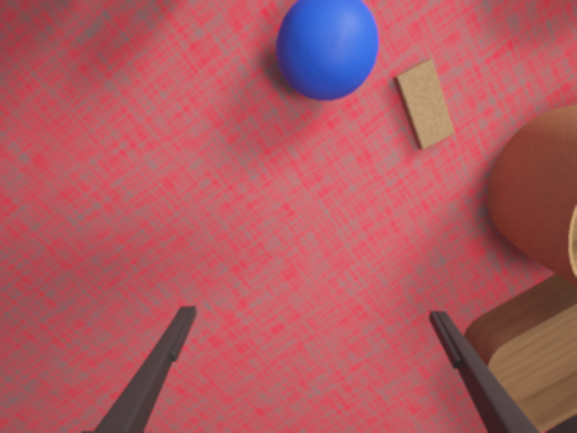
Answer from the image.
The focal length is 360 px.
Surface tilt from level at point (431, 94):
0°
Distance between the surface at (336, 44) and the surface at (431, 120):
11.9cm
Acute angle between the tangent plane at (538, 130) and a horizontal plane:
83°
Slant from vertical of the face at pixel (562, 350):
90°
